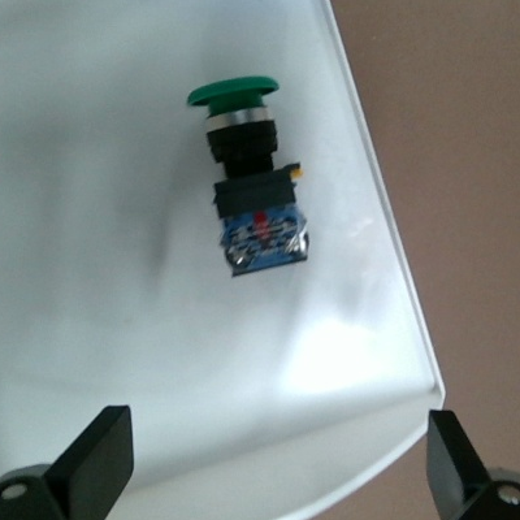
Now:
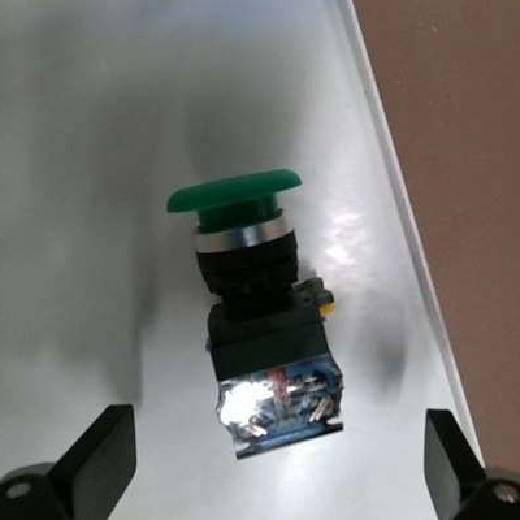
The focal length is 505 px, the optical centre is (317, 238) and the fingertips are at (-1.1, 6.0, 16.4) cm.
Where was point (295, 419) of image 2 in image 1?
[273, 250]
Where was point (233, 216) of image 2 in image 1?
[231, 103]
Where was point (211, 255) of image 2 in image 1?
[215, 132]
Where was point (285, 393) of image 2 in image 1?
[265, 230]
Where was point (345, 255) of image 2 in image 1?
[316, 150]
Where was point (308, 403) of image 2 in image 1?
[282, 239]
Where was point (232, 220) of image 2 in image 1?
[230, 106]
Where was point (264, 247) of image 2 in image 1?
[252, 125]
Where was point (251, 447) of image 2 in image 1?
[242, 269]
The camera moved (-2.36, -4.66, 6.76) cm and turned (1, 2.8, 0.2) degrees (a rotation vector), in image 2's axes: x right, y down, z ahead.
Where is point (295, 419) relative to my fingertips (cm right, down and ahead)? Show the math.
Match in image 1: (273, 250)
Lens distortion: small
With the camera's turn undone = (273, 250) rotated by (-1, -2.8, -0.2) degrees = (248, 259)
Disparity in y = 259 − 419 = -160 px
Pixels from centre = 259 − 238 = 21 px
Depth = (focal length × move down − pixels from centre × move ahead) / disparity = (505 × (-4.66) − 21 × 6.76) / (-160) = (-2353.3 − 141.96) / (-160) = -2495.26 / (-160) = 15.6 cm
Right of the camera = (x − centre x) × depth / focal length = (295 − 317) × 15.6 / 505 = -0.7 cm
Down from the camera = (y − centre y) × depth / focal length = (419 − 238) × 15.6 / 505 = 5.6 cm
Offset = (right, down, depth) − fingertips = (-0.7, 5.6, 15.6) − (-1.1, 6.0, 16.4) = (0.4, -0.4, -0.8) cm
Would closing now pinch that exact spot? yes
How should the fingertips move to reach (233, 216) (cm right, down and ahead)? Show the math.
Match in image 1: (231, 103)
Lens distortion: small
With the camera's turn undone = (231, 103) rotated by (-1, -2.8, -0.2) degrees = (205, 112)
Disparity in y = 112 − 216 = -104 px
Pixels from centre = 112 − 238 = -126 px
Depth = (focal length × move down − pixels from centre × move ahead) / disparity = (505 × (-4.66) − (-126) × 6.76) / (-104) = (-2353.3 − (-851.76)) / (-104) = -1501.54 / (-104) = 14.4 cm
Right of the camera = (x − centre x) × depth / focal length = (233 − 317) × 14.4 / 505 = -2.4 cm
Down from the camera = (y − centre y) × depth / focal length = (216 − 238) × 14.4 / 505 = -0.6 cm
Offset = (right, down, depth) − fingertips = (-2.4, -0.6, 14.4) − (-1.1, 6.0, 16.4) = (-1.3, -6.6, -2.0) cm
Would closing now pinch that exact spot? no
